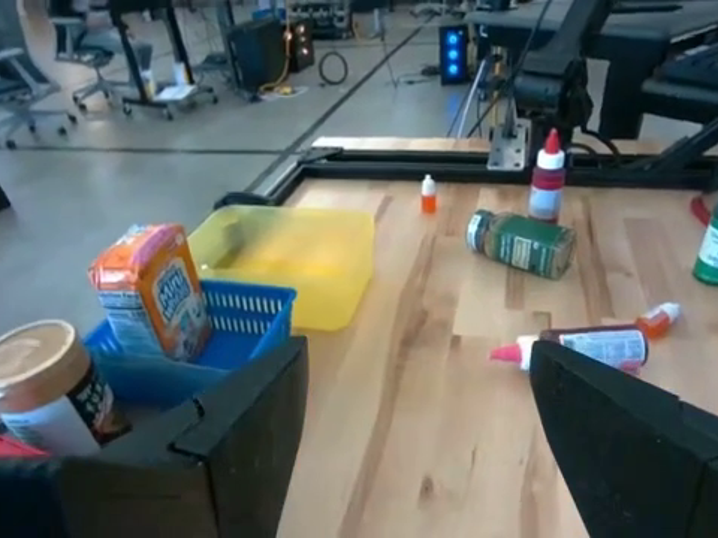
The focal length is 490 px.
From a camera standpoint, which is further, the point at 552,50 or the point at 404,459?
the point at 552,50

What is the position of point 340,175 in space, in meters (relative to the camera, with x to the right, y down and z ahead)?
(-0.028, -0.144, 0.748)

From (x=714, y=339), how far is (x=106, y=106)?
4800mm

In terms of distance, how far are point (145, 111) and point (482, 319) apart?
14.143 ft

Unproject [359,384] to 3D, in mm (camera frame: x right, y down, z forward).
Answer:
(1, 95, 398)

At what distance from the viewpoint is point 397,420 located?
14.17 inches

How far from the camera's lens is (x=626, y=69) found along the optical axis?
0.82 metres

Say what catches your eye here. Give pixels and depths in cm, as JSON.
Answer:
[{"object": "orange box", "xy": [151, 289], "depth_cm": 37.6}]

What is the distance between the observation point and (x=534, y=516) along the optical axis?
11.09 inches

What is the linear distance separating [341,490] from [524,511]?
0.12 meters

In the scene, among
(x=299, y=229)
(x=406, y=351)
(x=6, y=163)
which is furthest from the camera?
(x=6, y=163)

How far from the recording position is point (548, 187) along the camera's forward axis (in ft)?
1.77

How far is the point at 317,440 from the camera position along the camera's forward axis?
1.161ft

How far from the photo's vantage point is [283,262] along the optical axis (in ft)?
1.90

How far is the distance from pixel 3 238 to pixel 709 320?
10.270 feet

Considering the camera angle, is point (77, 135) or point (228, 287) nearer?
point (228, 287)

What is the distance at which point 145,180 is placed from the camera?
297.5 cm

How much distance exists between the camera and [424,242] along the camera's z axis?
0.58 meters
